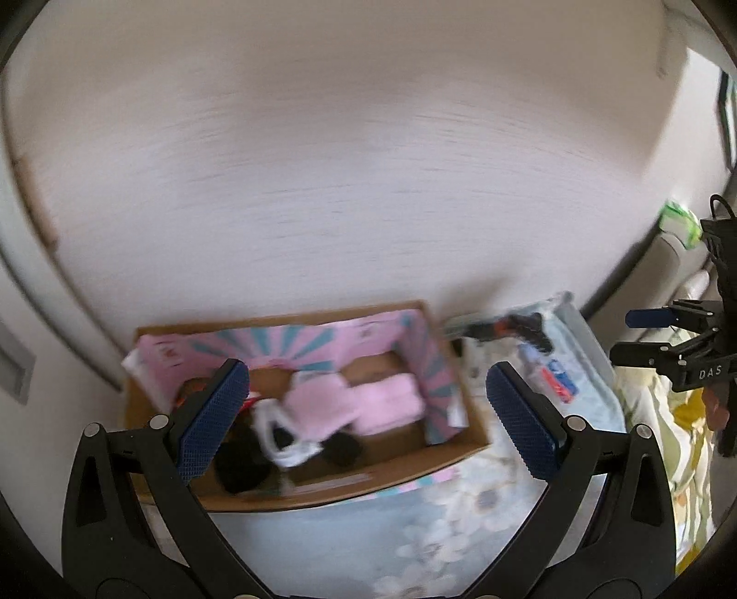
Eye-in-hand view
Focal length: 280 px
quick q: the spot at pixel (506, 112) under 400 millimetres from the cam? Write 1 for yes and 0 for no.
1
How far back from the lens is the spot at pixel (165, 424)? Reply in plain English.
About 64 millimetres from the camera.
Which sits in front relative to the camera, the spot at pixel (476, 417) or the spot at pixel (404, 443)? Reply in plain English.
Looks like the spot at pixel (476, 417).
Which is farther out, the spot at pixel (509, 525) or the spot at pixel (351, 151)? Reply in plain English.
My answer is the spot at pixel (509, 525).
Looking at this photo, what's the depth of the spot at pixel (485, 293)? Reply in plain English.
The spot at pixel (485, 293) sits about 360 millimetres away.
